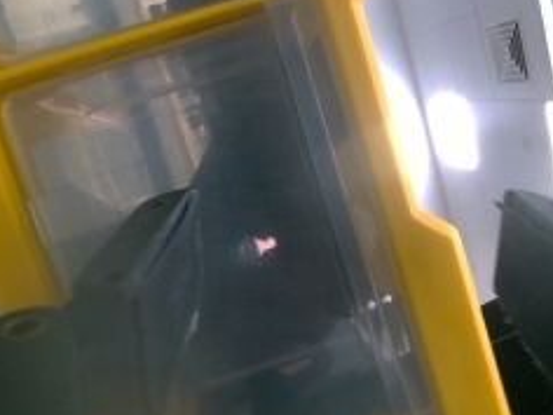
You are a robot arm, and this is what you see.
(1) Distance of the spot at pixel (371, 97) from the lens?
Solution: 11.7 cm
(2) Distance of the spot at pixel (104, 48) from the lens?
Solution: 12.4 cm
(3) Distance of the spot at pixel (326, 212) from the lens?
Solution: 12.8 cm
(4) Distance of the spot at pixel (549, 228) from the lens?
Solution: 8.0 cm
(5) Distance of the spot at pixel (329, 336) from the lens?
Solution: 13.3 cm
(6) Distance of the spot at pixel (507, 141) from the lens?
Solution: 254.3 cm
